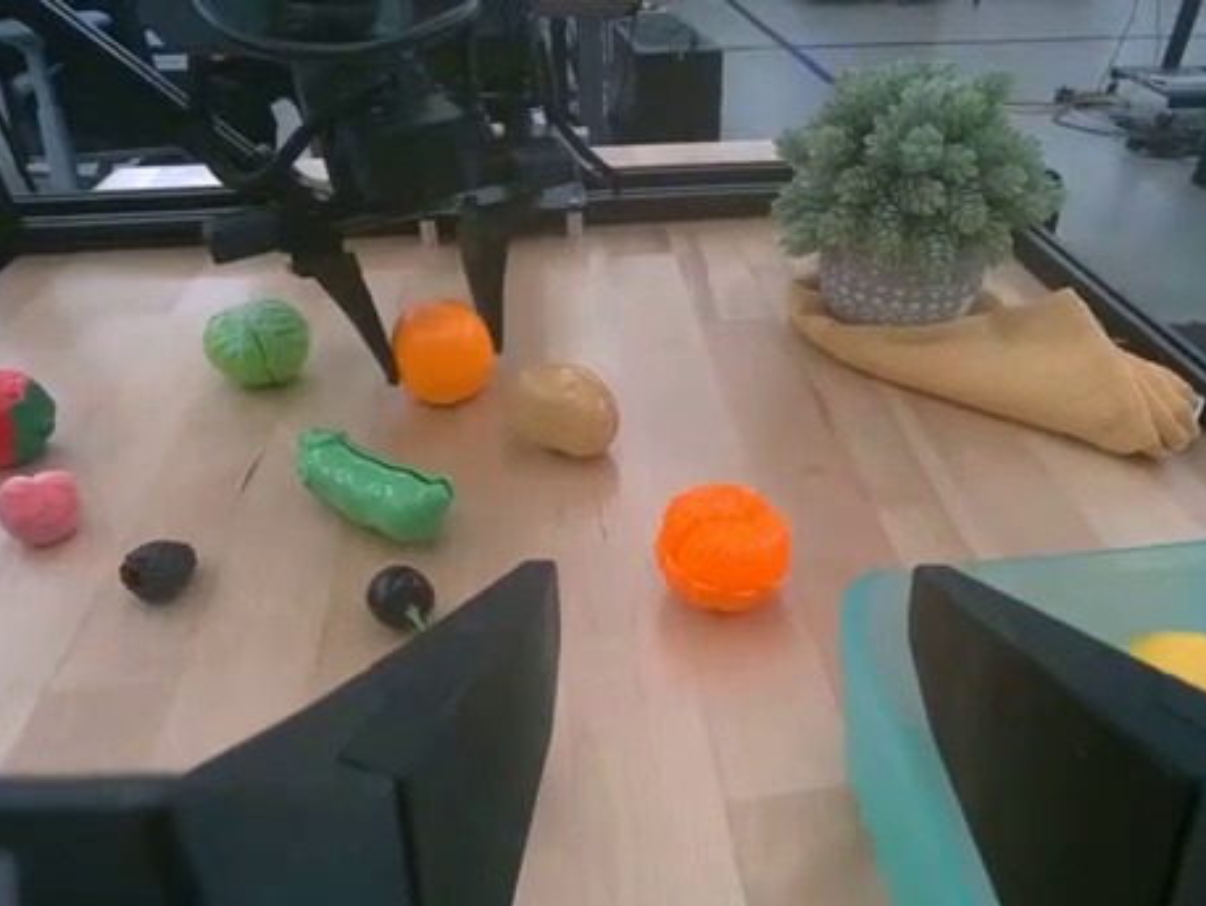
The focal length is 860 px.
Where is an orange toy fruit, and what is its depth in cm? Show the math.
Pixel: (722, 541)
Edge pixels: (656, 547), (788, 547)
Span in the image = 788 − 656 = 132 px
Real span ≈ 5.0 cm
Distance = focal length × real span / span in the image = 860 × 5.0 / 132 = 32.6 cm
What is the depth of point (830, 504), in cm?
39.3
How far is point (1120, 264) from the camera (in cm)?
260.0
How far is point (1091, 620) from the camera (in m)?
0.279
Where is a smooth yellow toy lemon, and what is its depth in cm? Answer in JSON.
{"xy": [1202, 649], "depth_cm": 26.8}
